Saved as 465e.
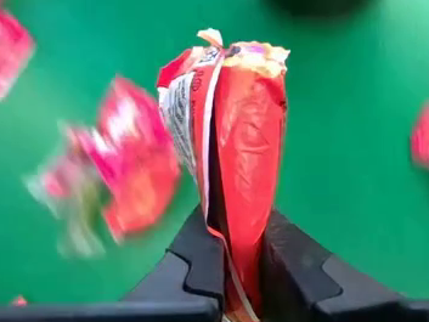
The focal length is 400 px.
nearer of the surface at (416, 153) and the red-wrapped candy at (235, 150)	The red-wrapped candy at (235, 150)
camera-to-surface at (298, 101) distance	31.6 centimetres
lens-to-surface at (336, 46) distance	32.6 centimetres
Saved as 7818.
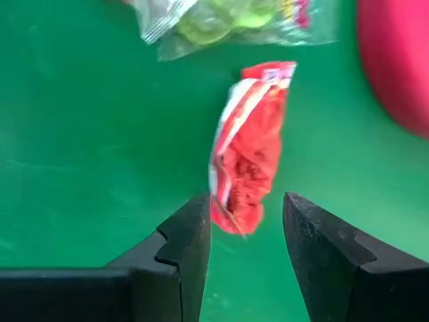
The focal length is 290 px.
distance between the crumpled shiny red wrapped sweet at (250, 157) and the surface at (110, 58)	7.5 centimetres
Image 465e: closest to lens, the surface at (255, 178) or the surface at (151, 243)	The surface at (255, 178)
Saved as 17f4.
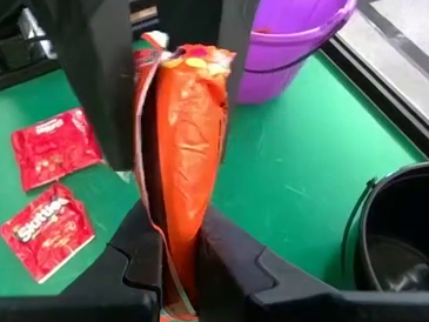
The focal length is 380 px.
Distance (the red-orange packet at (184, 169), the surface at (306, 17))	41.2 centimetres
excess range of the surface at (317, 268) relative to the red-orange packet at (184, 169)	29.5 centimetres
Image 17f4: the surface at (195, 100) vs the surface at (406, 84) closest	The surface at (195, 100)
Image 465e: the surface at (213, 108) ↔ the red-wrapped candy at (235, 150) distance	1.0 centimetres
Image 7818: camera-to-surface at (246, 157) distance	12.6 centimetres
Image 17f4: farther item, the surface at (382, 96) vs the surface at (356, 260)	The surface at (382, 96)
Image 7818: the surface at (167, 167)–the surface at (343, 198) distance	10.0 centimetres
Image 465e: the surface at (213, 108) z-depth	8.4 centimetres
